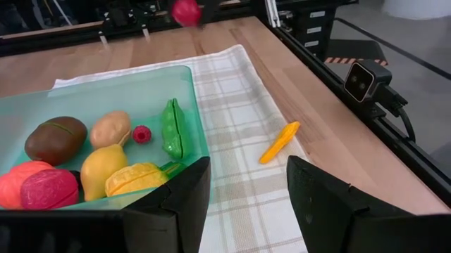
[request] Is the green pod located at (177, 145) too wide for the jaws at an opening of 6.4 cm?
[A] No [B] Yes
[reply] [A] No
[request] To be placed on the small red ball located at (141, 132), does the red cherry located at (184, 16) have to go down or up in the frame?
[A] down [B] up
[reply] [A] down
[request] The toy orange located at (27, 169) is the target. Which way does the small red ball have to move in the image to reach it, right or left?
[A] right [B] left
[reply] [B] left
